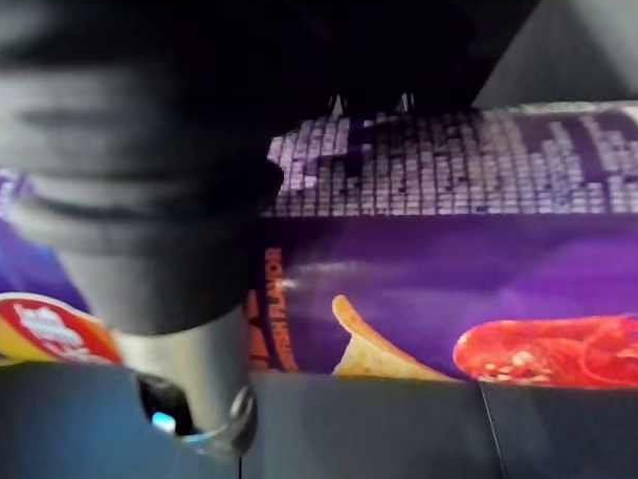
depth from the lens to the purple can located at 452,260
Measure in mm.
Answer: 67
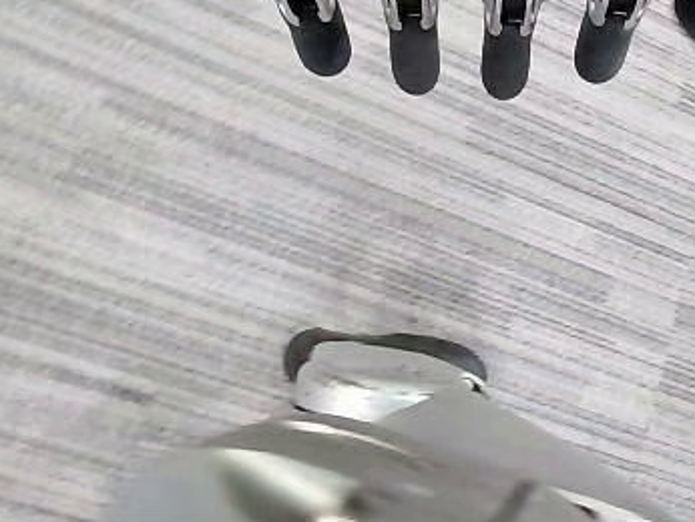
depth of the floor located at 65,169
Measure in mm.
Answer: 574
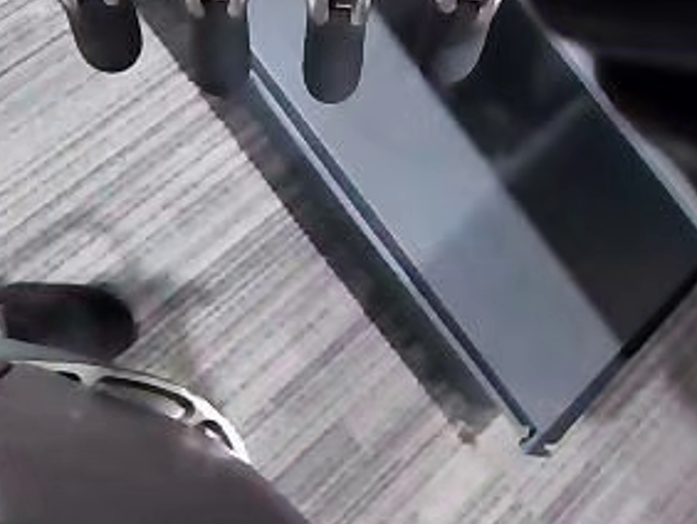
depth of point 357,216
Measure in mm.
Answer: 527
